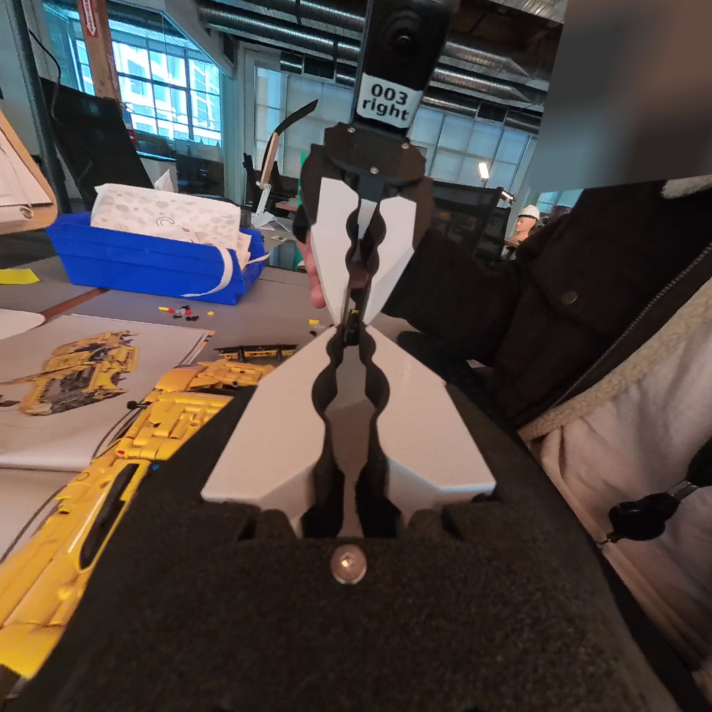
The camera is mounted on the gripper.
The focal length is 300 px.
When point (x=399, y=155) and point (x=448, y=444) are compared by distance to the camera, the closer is point (x=448, y=444).
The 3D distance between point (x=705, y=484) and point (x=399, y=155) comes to three hundred eight millimetres.
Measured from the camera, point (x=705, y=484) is two hundred three millimetres away.
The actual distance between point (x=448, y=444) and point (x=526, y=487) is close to nineteen millimetres.
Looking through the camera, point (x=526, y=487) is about sixty-six millimetres away.
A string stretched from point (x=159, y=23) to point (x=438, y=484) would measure six thousand nine hundred three millimetres.
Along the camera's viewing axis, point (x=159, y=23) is four thousand two hundred twenty-nine millimetres out.
